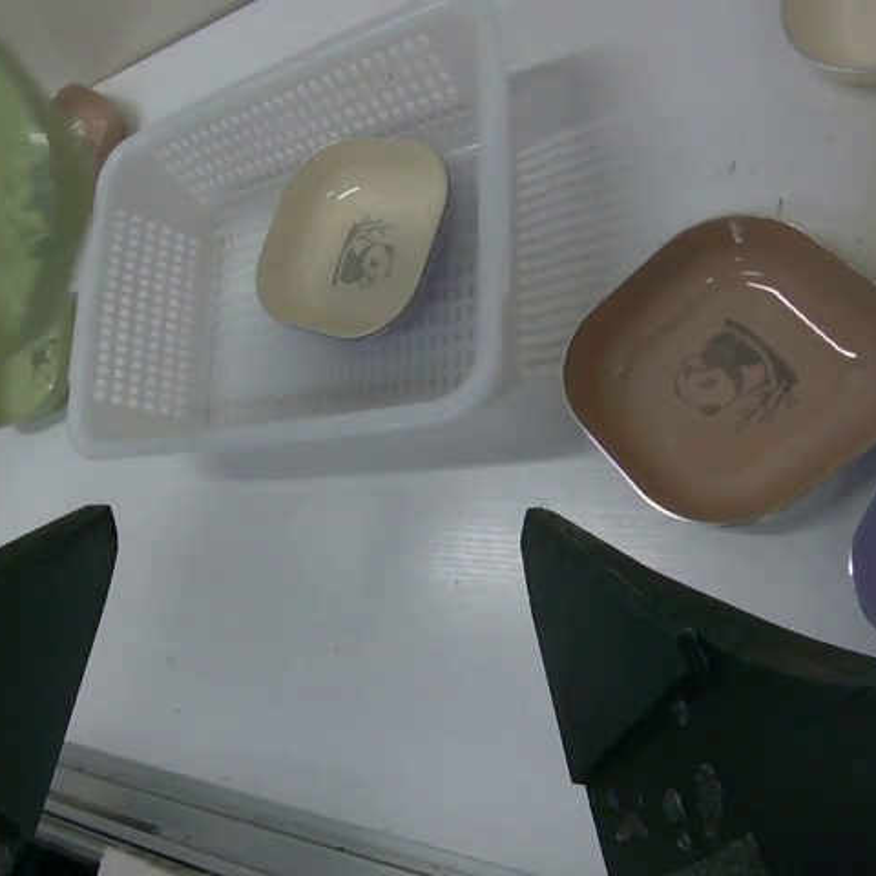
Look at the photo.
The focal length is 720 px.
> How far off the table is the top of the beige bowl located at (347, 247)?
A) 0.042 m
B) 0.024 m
A
